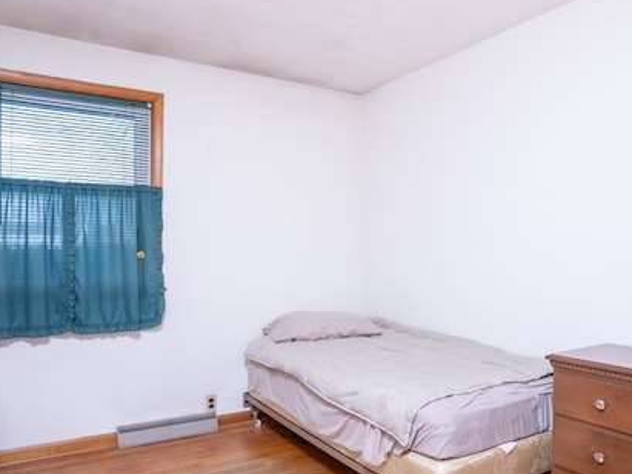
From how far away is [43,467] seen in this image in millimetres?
2898

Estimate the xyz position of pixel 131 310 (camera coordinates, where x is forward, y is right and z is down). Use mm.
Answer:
(3234, -1175, 473)

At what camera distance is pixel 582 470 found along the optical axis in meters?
1.89

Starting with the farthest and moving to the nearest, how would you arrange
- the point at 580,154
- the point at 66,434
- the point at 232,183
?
the point at 232,183 > the point at 66,434 > the point at 580,154

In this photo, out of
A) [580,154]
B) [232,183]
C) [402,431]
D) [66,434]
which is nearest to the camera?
[402,431]

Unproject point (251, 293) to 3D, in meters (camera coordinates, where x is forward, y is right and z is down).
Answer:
(3.73, -0.48, 0.43)

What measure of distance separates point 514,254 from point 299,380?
57.8 inches

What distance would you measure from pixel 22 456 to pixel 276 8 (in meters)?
2.96

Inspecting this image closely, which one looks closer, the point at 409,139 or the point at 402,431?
the point at 402,431

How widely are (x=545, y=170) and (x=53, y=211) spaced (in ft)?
9.47

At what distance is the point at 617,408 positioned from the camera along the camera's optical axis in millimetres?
1787

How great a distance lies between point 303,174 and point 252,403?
1.78 metres

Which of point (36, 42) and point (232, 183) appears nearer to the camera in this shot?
point (36, 42)

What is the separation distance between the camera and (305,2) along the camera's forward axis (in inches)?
106

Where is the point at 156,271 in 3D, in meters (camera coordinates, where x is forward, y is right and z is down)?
(3.34, -1.05, 0.23)

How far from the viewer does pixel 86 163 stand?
3.27 metres

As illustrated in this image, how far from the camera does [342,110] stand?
13.7ft

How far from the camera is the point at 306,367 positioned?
112 inches

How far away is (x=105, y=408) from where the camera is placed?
126 inches

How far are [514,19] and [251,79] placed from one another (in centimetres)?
188

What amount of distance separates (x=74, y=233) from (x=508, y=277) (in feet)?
8.71

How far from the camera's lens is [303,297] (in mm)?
3943

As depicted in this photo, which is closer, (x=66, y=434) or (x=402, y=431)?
(x=402, y=431)
